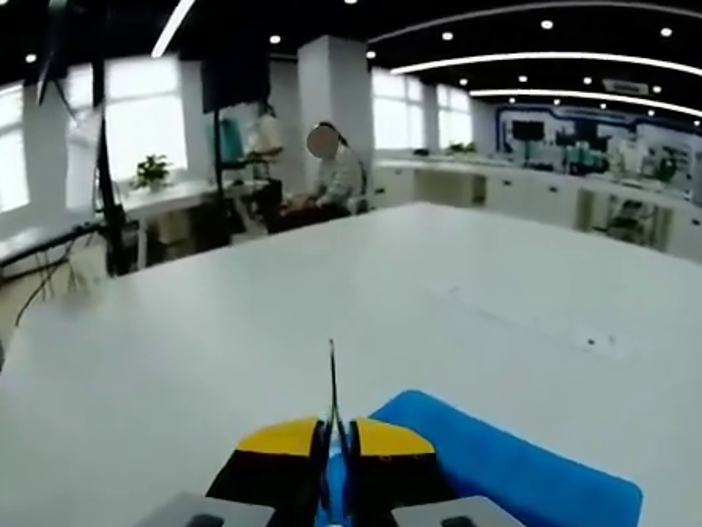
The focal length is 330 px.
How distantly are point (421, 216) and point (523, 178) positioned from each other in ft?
6.077

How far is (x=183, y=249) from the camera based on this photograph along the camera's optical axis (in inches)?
100.67

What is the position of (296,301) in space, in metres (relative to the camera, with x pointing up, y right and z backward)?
(-0.051, -0.072, -0.438)

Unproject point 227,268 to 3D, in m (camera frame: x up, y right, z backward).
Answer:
(-0.009, -0.220, -0.565)

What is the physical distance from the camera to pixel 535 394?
0.243m

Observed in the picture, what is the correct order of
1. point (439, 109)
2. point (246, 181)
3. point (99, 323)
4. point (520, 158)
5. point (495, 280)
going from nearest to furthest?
1. point (99, 323)
2. point (495, 280)
3. point (246, 181)
4. point (520, 158)
5. point (439, 109)

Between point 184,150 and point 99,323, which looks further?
point 184,150

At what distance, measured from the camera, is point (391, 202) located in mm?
3420

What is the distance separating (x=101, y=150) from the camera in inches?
23.67

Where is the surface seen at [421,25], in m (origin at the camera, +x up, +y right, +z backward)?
(2.987, 0.931, -3.355)

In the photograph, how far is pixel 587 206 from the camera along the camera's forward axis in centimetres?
228.1

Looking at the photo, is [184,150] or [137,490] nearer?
[137,490]

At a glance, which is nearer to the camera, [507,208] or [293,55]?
[507,208]

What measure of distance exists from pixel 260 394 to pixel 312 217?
199.6 centimetres

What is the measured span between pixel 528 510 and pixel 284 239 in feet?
2.220

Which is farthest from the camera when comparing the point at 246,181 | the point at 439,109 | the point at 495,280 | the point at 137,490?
the point at 439,109

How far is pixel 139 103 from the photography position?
3289 mm

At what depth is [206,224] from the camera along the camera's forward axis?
2.415 metres

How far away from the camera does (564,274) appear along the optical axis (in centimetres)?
47.8

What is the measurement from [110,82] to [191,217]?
2.599 m

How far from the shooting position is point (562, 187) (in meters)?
2.028

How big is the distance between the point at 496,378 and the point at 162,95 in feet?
15.542

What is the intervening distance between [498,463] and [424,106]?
630.5 centimetres
